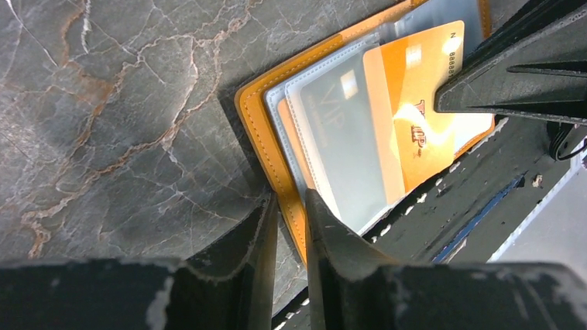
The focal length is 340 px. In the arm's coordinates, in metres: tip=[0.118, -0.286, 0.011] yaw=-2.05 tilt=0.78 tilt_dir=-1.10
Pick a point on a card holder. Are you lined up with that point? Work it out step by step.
Card holder: at (248, 100)
Spot straight below the gripper: (289, 197)
Error right in the picture ≈ -0.018 m
Error up in the picture ≈ 0.044 m
Picture right, in the arm's axes = (cos(yaw), sin(yaw)) = (cos(-2.05), sin(-2.05)) = (-0.461, -0.887)
Picture up, in the arm's axes = (-sin(yaw), cos(yaw)) = (0.887, -0.461)
Move = error right × picture right + error up × picture up = -0.018 × (-0.461, -0.887) + 0.044 × (0.887, -0.461) = (0.047, -0.004) m
Target = tip + move = (0.118, -0.286) + (0.047, -0.004) = (0.165, -0.290) m
Length of the move = √(0.047² + (-0.004)²) = 0.047 m
Lined up (within 0.02 m)? 0.047 ≥ 0.02, so no
